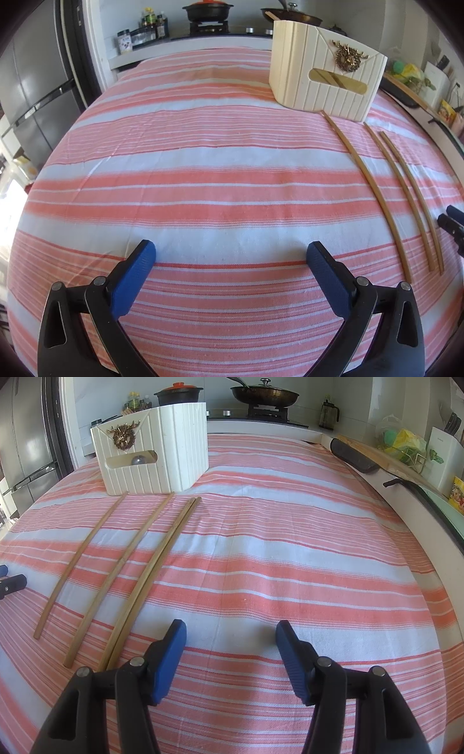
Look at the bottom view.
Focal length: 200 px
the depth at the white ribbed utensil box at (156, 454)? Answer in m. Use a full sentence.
In this image, the depth of the white ribbed utensil box at (156, 454) is roughly 0.203 m.
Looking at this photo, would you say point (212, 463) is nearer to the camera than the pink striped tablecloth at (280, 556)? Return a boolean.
false
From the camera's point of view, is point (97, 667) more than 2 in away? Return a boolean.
true
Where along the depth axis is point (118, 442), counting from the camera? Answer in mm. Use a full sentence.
Relative to the camera, point (118, 442) sits at a depth of 187 mm.
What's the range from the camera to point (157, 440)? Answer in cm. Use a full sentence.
Point (157, 440) appears at a camera distance of 18.9 cm.
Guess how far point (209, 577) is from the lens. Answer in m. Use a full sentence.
Point (209, 577) has a depth from the camera of 0.150 m.
